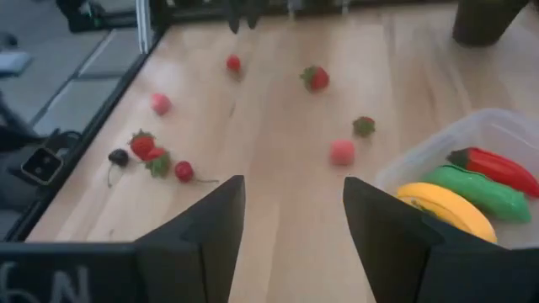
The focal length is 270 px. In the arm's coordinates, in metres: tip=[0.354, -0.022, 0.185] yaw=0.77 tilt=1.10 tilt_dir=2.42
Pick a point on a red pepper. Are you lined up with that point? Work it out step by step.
Red pepper: at (474, 159)
Where the gripper would land if it went straight down: below the image
Error right in the image ≈ 0.182 m
Error up in the image ≈ 0.122 m
Image right, in the arm's axes = (cos(yaw), sin(yaw)) = (cos(0.77), sin(0.77)) = (0.718, 0.696)
Image up, in the arm's axes = (-sin(yaw), cos(yaw)) = (-0.696, 0.718)
Move = error right · image right + error up · image up = 0.182 · (0.718, 0.696) + 0.122 · (-0.696, 0.718) = (0.046, 0.214) m
Goal = tip + move = (0.354, -0.022) + (0.046, 0.214) = (0.400, 0.192) m
Distance to move = √(0.046² + 0.214²) = 0.219 m
Lined up (within 0.02 m)? 0.219 ≥ 0.02, so no
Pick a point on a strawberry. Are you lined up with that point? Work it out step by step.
Strawberry: at (315, 77)
Where the gripper would land if it went straight down: below the image
Error right in the image ≈ 0.038 m
Error up in the image ≈ 0.304 m
Image right, in the arm's axes = (cos(yaw), sin(yaw)) = (cos(0.77), sin(0.77)) = (0.718, 0.696)
Image up, in the arm's axes = (-sin(yaw), cos(yaw)) = (-0.696, 0.718)
Move = error right · image right + error up · image up = 0.038 · (0.718, 0.696) + 0.304 · (-0.696, 0.718) = (-0.184, 0.245) m
Goal = tip + move = (0.354, -0.022) + (-0.184, 0.245) = (0.170, 0.223) m
Distance to move = √((-0.184)² + 0.245²) = 0.306 m
Lined up (within 0.02 m)? 0.306 ≥ 0.02, so no
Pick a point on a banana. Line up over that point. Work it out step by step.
Banana: at (433, 199)
Where the gripper would land if it went straight down: below the image
Error right in the image ≈ 0.125 m
Error up in the image ≈ 0.080 m
Image right, in the arm's axes = (cos(yaw), sin(yaw)) = (cos(0.77), sin(0.77)) = (0.718, 0.696)
Image up, in the arm's axes = (-sin(yaw), cos(yaw)) = (-0.696, 0.718)
Move = error right · image right + error up · image up = 0.125 · (0.718, 0.696) + 0.080 · (-0.696, 0.718) = (0.034, 0.144) m
Goal = tip + move = (0.354, -0.022) + (0.034, 0.144) = (0.388, 0.122) m
Distance to move = √(0.034² + 0.144²) = 0.148 m
Lined up to begin with (within 0.02 m)? 0.148 ≥ 0.02, so no
